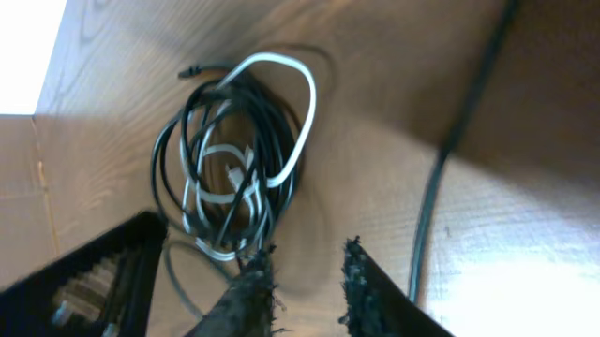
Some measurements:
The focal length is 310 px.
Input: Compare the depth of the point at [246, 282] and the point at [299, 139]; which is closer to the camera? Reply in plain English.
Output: I'd say the point at [246, 282].
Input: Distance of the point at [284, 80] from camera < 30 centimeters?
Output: yes
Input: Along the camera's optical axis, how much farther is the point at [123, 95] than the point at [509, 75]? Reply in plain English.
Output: About 26.1 centimeters.
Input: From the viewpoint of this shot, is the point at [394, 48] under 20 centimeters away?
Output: yes
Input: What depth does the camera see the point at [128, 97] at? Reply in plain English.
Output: The point at [128, 97] sits about 36.9 centimeters away.
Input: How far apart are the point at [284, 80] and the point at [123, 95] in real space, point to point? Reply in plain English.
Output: Estimated: 28.0 centimeters.
